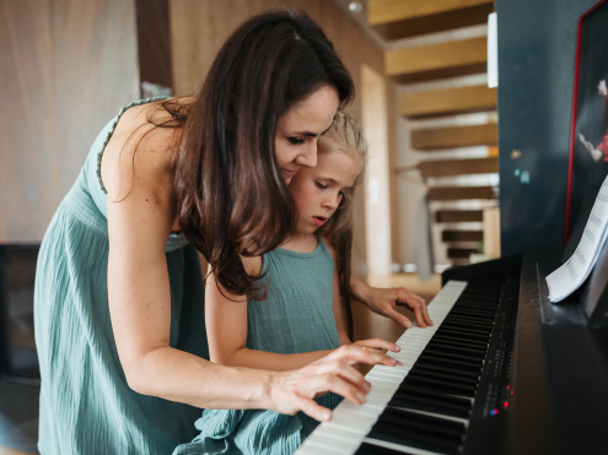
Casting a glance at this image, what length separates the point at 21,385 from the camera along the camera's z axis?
2.53 metres

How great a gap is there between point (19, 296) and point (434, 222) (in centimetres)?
423

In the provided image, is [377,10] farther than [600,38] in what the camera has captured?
Yes

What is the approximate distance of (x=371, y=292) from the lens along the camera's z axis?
4.29 feet

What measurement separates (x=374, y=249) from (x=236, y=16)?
3771 mm

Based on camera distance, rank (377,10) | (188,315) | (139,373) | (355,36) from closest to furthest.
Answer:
(139,373) < (188,315) < (377,10) < (355,36)

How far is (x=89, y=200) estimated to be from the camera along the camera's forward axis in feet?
3.28

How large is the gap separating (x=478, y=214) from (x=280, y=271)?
4.06m

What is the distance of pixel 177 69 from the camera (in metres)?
2.45

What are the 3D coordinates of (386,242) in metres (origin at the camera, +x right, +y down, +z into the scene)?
(1.06, 0.19, 6.13)

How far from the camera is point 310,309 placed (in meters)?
1.09

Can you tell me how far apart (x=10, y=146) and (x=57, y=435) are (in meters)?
1.91

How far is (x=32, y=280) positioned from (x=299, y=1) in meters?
2.96

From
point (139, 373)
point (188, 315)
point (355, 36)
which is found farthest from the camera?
point (355, 36)

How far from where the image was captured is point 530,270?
110 centimetres

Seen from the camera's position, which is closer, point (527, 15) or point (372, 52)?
point (527, 15)

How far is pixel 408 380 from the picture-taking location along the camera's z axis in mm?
670

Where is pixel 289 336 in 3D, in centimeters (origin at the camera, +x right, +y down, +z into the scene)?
(-3, 25, 106)

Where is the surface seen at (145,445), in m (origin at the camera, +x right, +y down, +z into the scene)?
(-0.34, 0.47, 0.99)

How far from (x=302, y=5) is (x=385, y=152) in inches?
98.7

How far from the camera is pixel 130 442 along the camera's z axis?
0.99 m

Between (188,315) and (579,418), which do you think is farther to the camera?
(188,315)

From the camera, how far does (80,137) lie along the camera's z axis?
2248 mm
